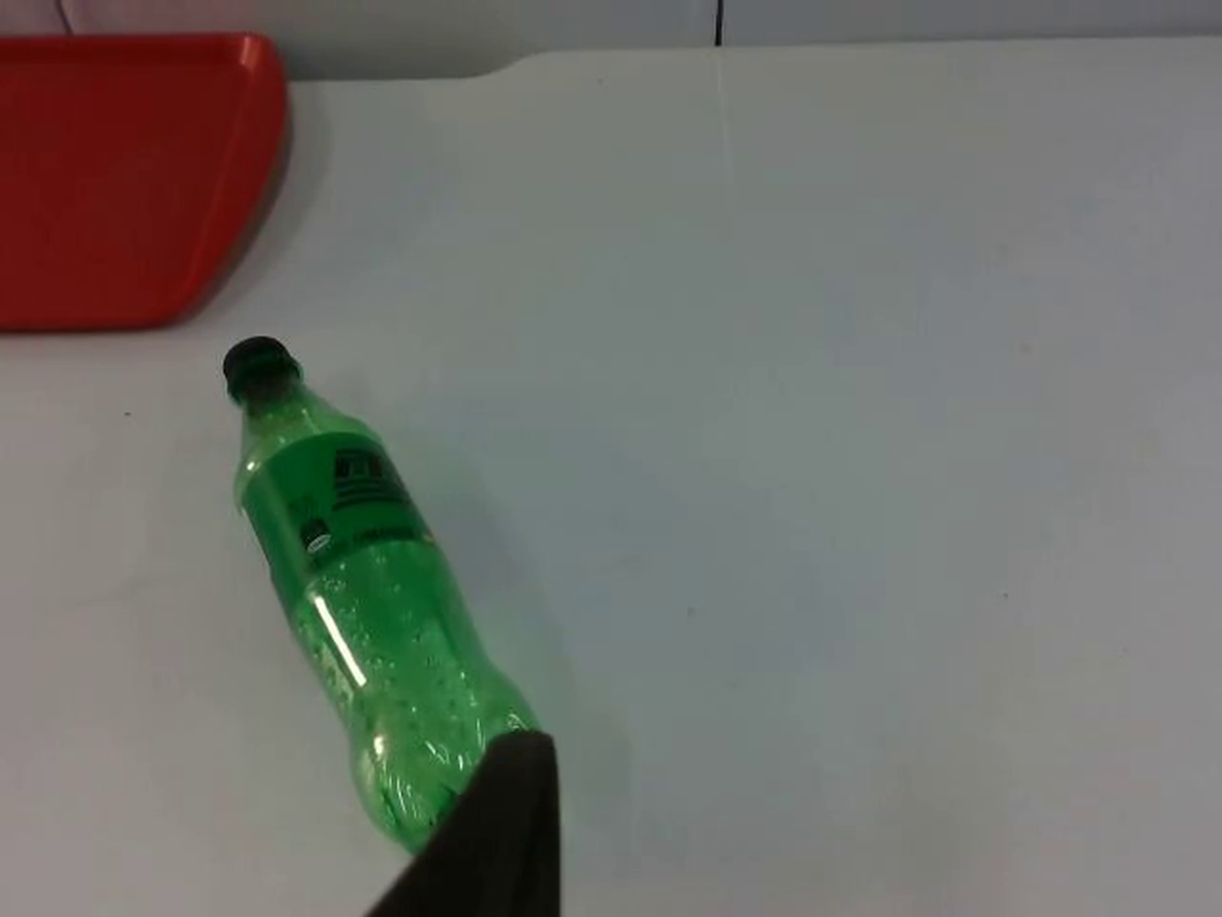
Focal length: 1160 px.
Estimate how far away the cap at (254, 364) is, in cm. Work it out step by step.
Actual span ≈ 2.9 cm
Opposite edges: (224, 376), (288, 352)
Span in pixels = √((288 − 224)² + (376 − 352)²) = 68 px
Distance = focal length × actual span / span in pixels = 1160 × 2.9 / 68 = 49.5 cm
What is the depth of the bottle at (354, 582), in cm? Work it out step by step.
Actual span ≈ 5.7 cm
Opposite edges: (289, 619), (432, 539)
Span in pixels = √((432 − 289)² + (619 − 539)²) = 164 px
Distance = focal length × actual span / span in pixels = 1160 × 5.7 / 164 = 40.3 cm
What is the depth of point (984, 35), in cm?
72.1
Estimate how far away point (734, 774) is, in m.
0.42
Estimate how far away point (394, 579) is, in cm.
40.1
